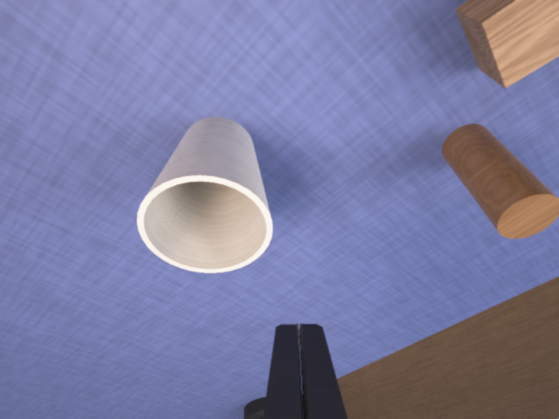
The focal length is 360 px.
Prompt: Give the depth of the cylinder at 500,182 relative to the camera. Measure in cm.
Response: 19.2 centimetres

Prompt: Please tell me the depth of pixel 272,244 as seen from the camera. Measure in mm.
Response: 299 millimetres

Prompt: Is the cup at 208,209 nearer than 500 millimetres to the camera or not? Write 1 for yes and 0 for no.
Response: 1

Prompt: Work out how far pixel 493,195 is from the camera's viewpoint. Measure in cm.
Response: 19.3 centimetres

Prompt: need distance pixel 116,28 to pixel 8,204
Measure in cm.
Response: 16.1 centimetres

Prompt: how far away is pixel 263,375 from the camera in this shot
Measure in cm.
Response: 45.4 centimetres

